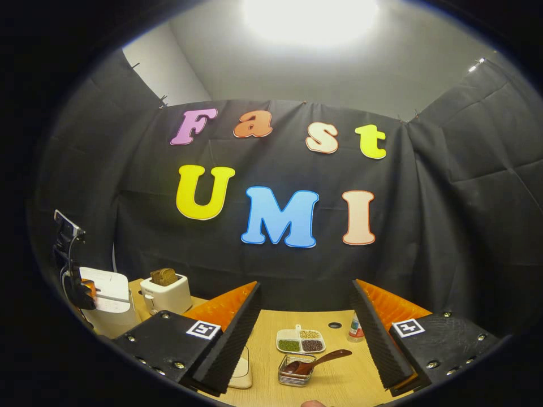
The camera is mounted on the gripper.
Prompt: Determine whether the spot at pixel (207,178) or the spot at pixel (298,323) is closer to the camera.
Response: spot at pixel (298,323)

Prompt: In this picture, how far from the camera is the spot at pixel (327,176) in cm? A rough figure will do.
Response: 87

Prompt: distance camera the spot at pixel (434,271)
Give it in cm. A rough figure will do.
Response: 48

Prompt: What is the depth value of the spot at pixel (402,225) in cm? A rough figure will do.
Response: 72

